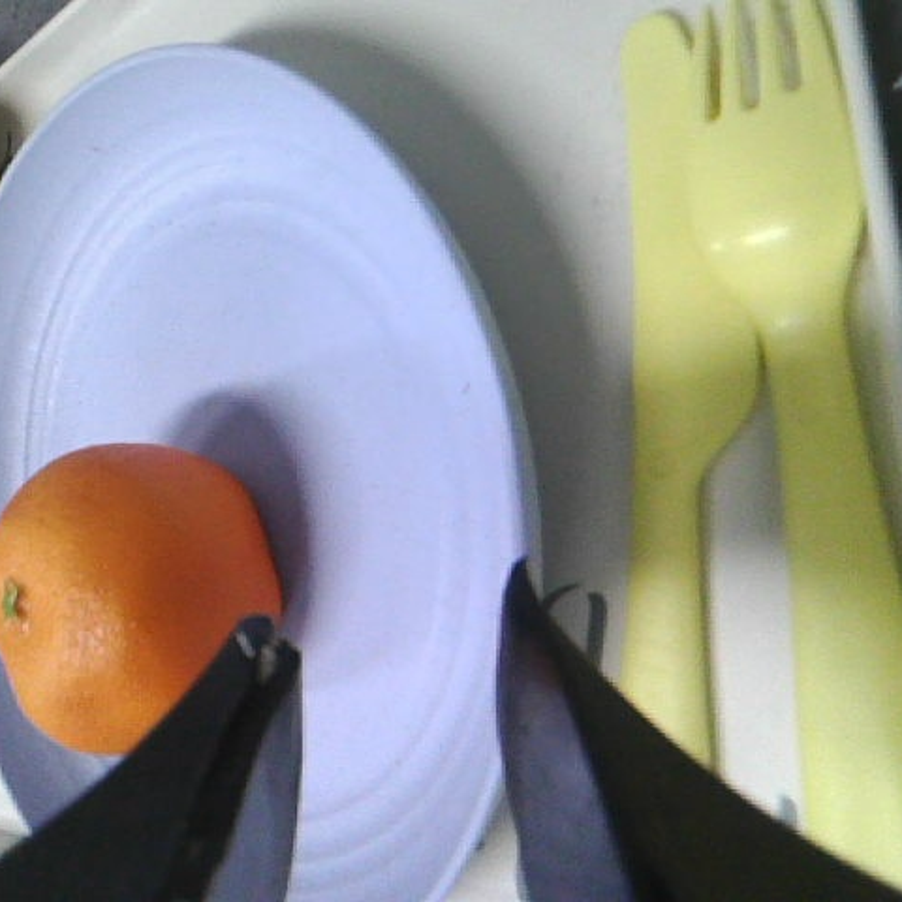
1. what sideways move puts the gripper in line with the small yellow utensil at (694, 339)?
It's 5.1 centimetres to the right.
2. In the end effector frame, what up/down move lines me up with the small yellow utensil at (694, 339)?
The small yellow utensil at (694, 339) is 3.0 centimetres up.
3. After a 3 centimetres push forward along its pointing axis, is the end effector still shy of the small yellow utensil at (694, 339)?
yep
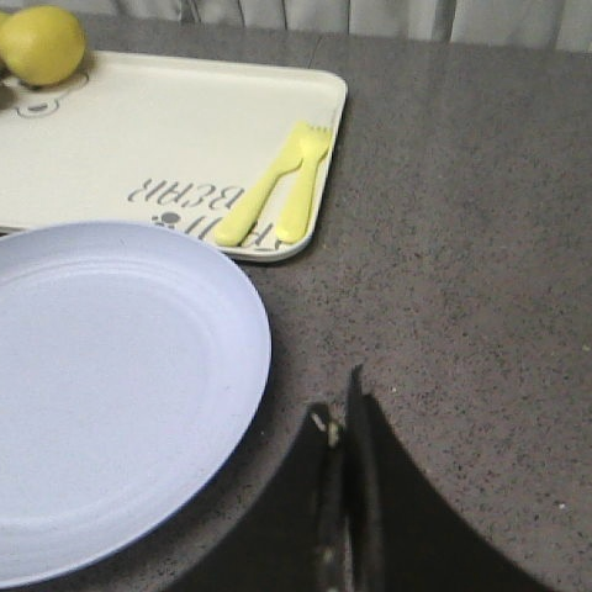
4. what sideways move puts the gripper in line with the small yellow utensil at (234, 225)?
It's 7.4 centimetres to the left.
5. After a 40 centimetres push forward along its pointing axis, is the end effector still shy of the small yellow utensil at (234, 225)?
nope
